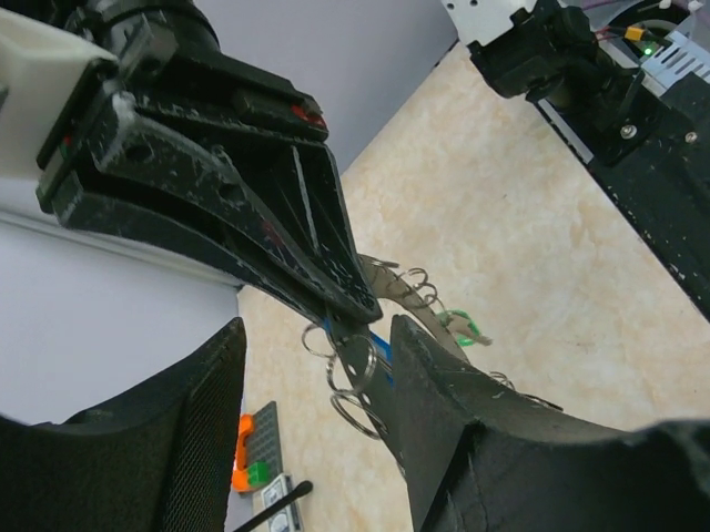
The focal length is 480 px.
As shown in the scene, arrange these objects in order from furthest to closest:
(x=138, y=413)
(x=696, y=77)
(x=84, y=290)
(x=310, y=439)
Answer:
(x=84, y=290)
(x=310, y=439)
(x=696, y=77)
(x=138, y=413)

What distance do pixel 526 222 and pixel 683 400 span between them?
9.01 inches

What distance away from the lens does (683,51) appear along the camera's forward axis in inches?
18.20

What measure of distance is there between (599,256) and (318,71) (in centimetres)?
51.7

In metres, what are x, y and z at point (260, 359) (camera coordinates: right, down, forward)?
(-0.184, 0.180, 0.912)

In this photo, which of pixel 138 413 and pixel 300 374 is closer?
pixel 138 413

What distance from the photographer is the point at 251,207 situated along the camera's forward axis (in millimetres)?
163

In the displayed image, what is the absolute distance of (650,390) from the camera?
1.340 feet

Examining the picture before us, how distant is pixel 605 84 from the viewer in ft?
1.60

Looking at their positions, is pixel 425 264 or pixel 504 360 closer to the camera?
pixel 504 360

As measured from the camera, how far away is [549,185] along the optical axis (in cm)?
53.5

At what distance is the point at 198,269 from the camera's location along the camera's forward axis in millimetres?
1043

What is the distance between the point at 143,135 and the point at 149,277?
92.5 centimetres

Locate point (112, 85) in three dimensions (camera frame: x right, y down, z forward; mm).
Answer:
(-70, -52, 132)

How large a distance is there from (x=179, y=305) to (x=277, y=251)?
2.899 ft

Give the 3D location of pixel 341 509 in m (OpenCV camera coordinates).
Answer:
(-0.019, 0.326, 0.640)

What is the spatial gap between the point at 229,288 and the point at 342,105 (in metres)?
0.51

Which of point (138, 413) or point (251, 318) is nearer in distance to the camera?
point (138, 413)

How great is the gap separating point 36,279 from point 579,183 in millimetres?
866

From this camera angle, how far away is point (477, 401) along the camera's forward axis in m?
0.08

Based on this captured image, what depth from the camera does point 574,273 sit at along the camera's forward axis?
1.598 ft

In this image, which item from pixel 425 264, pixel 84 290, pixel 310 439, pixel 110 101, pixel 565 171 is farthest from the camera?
pixel 84 290

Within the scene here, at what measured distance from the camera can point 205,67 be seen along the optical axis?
0.16 meters
